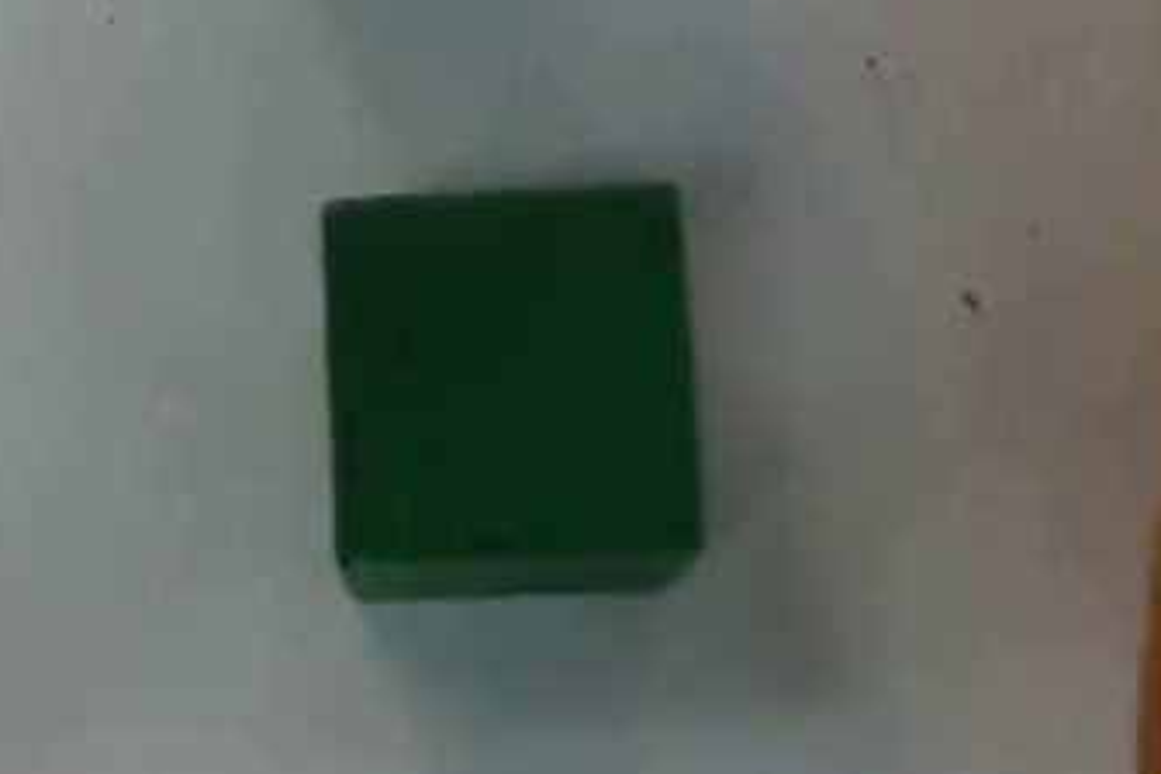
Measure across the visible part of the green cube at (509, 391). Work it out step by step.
True span ≈ 4.8 cm
Endpoints: (331, 399), (696, 384)
Span in the image = √((696 − 331)² + (399 − 384)²) = 365 px
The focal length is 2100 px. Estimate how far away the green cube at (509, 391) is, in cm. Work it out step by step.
Depth = focal length × true span ÷ span in the image = 2100 × 4.8 ÷ 365 = 27.6 cm
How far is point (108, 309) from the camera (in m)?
0.329
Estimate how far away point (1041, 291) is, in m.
0.322
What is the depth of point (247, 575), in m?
0.321
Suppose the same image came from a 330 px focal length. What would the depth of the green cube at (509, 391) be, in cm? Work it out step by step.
Depth = focal length × true span ÷ span in the image = 330 × 4.8 ÷ 365 = 4.3 cm
